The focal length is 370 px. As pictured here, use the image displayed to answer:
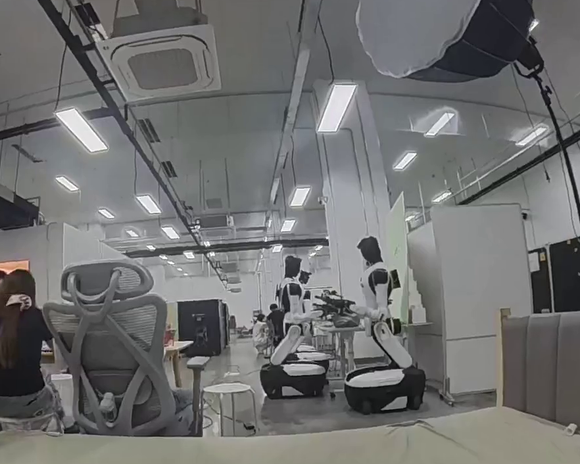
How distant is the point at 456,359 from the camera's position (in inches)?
123.17

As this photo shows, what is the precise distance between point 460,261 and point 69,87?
5949 mm

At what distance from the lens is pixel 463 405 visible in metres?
2.834

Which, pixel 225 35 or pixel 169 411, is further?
pixel 225 35

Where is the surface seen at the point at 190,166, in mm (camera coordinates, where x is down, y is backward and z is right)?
(-1602, -8673, -2308)

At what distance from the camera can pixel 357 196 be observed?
6602 mm

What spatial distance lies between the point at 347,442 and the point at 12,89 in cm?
703.6

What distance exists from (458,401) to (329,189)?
4.400 m

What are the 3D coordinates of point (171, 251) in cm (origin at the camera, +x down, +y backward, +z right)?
(41.0, -821.2, -266.4)

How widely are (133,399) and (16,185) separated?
7.552 m

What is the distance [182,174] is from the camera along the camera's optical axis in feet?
28.488

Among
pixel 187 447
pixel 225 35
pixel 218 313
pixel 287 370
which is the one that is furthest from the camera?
pixel 218 313

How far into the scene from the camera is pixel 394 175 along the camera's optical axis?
836.5cm

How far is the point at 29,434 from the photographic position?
998mm

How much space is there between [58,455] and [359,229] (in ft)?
19.618

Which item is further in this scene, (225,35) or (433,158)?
(433,158)

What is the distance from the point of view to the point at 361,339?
13.758ft

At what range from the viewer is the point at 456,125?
303.57 inches

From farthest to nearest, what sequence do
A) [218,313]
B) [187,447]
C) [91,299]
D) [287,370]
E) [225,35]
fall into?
[218,313] > [225,35] > [287,370] > [91,299] > [187,447]

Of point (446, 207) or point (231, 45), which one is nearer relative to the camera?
point (446, 207)

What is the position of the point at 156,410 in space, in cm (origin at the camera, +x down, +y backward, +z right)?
(71.1, -130.6, -51.9)

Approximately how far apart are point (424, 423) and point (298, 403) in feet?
8.423

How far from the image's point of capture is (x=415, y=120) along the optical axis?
7.589 meters
